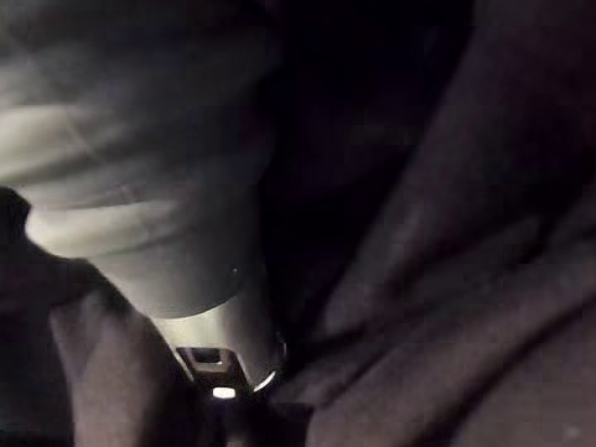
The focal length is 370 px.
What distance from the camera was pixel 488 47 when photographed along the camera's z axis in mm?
71

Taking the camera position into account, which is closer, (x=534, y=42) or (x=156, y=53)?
(x=156, y=53)

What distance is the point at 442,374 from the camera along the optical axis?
7.1 cm

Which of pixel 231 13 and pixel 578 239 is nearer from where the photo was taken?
pixel 231 13

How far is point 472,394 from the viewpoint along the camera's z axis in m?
0.07

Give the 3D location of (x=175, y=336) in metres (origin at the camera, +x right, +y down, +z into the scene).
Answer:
(-0.023, 0.022, 0.068)

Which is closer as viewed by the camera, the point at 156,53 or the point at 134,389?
the point at 156,53

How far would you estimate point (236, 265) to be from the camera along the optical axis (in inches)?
2.52

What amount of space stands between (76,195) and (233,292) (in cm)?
3.0

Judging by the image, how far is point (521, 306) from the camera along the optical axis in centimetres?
8.1

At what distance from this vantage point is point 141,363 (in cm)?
7.8

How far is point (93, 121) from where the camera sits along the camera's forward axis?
0.145ft

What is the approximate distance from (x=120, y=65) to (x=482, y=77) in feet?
0.21

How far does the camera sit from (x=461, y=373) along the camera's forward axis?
0.232 feet

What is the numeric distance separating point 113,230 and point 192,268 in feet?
0.05

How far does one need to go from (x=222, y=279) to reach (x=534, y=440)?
0.06 m

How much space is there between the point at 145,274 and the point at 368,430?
52 millimetres

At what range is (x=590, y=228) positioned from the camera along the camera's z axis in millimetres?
75

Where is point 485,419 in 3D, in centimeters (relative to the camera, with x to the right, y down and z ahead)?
(3.3, 3.5, 6.8)

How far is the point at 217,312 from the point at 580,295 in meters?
0.07

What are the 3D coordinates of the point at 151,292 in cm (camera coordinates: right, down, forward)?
(-2.5, 1.2, 6.2)
